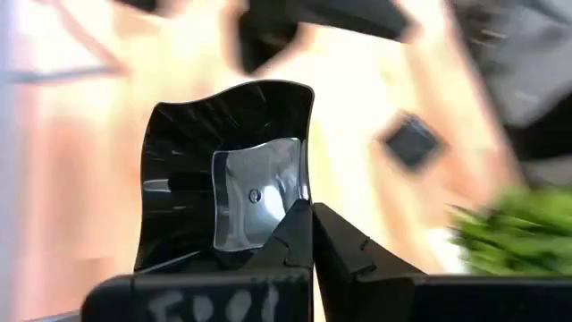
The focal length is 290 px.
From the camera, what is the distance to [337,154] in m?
0.370

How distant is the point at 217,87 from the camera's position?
1.261 ft

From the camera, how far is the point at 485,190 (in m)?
0.367

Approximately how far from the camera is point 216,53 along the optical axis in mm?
398

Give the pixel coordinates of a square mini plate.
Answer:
(224, 182)

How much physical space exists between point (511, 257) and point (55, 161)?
0.477m

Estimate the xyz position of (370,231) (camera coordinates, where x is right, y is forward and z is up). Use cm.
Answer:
(9.8, 34.7, -8.1)

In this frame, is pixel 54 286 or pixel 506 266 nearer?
pixel 506 266

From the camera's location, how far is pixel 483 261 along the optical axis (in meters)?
0.232

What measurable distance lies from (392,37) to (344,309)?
0.112m

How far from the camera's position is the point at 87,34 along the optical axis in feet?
1.296

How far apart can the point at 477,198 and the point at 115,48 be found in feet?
1.698

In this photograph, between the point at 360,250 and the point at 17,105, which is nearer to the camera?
the point at 360,250

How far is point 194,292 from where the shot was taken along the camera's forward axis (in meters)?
0.036

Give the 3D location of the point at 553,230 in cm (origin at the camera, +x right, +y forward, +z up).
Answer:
(19.9, 21.5, -5.0)

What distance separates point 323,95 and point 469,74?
0.712 ft

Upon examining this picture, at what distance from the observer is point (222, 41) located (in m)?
0.404
